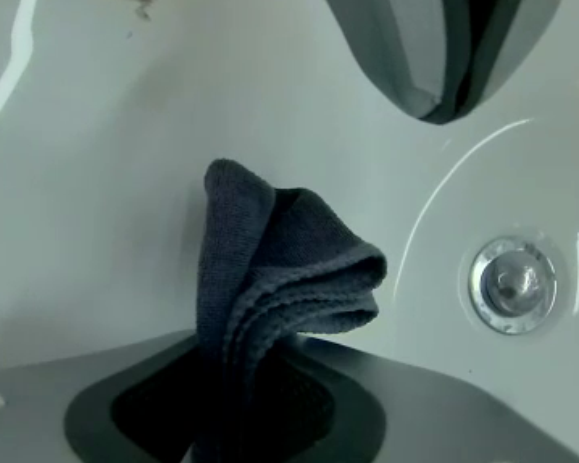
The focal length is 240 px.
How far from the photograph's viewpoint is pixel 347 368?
0.236 ft

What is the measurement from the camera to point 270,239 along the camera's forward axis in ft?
0.355

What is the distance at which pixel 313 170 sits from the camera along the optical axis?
14.2 cm

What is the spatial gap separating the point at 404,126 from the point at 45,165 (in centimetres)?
21.6

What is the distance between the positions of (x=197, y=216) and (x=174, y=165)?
0.029 metres

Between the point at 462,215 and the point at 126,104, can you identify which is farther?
the point at 462,215

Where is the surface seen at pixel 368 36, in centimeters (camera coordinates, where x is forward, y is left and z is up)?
(5.0, -2.2, 4.7)

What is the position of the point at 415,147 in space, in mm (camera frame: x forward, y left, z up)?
(165, -91, 57)

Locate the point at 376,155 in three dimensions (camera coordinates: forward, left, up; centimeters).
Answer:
(15.7, -5.9, 4.9)

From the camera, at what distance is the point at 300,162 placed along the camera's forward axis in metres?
0.137

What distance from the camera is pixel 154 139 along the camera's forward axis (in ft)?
0.326

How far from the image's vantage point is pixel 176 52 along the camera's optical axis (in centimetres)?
9.4

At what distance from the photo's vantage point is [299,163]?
137 mm

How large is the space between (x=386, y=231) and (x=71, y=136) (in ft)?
0.644

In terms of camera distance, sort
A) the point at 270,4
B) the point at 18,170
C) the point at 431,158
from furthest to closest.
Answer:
1. the point at 431,158
2. the point at 270,4
3. the point at 18,170

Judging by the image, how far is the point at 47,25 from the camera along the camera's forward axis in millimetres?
57

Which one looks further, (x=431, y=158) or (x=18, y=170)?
(x=431, y=158)

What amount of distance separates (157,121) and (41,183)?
0.066m

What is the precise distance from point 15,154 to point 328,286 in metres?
0.159

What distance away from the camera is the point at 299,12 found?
4.61 inches

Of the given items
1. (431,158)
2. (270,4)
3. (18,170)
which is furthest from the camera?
(431,158)

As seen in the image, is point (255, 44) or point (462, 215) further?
point (462, 215)

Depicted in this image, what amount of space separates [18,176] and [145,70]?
0.275ft
